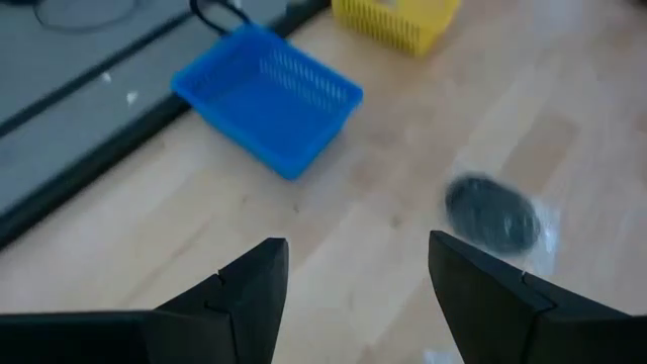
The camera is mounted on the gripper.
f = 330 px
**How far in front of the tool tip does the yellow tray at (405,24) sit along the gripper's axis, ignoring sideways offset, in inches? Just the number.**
12.6

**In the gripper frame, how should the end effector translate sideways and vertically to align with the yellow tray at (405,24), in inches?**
right: 3.2 / up: 4.0

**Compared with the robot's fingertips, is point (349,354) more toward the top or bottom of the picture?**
bottom

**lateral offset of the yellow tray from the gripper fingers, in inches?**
right: 3.2

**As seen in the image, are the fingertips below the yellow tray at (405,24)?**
yes

